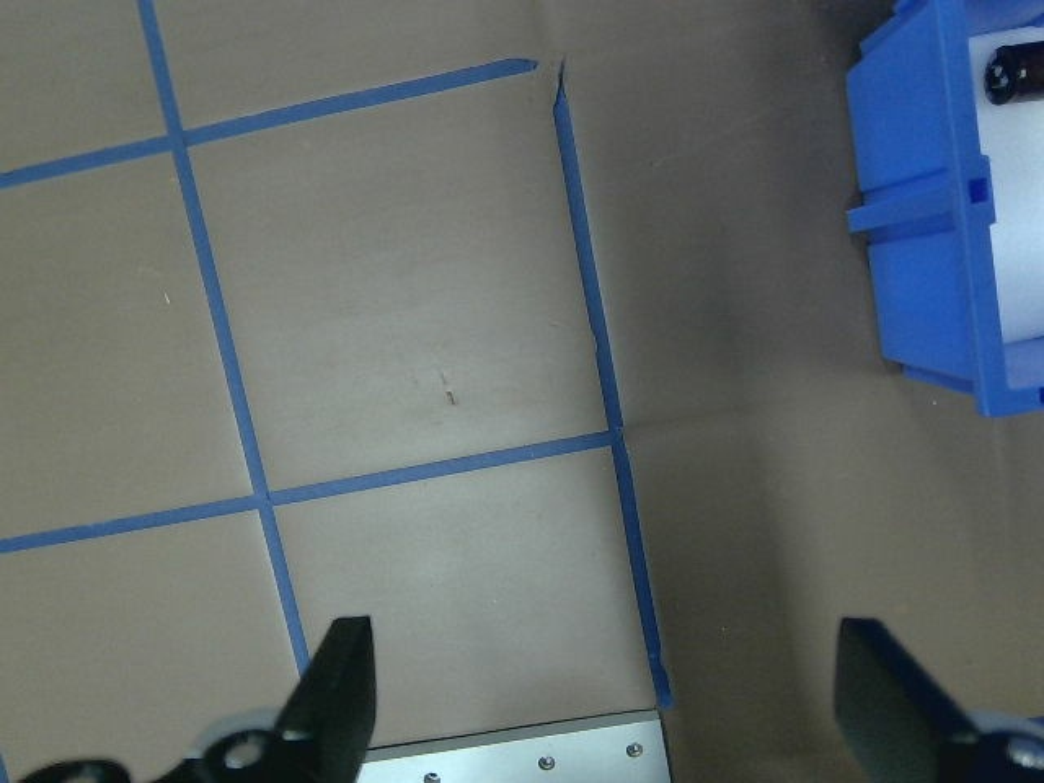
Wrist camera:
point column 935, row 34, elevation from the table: 11.9 cm.
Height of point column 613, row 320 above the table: 0.0 cm.
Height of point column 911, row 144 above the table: 7.9 cm.
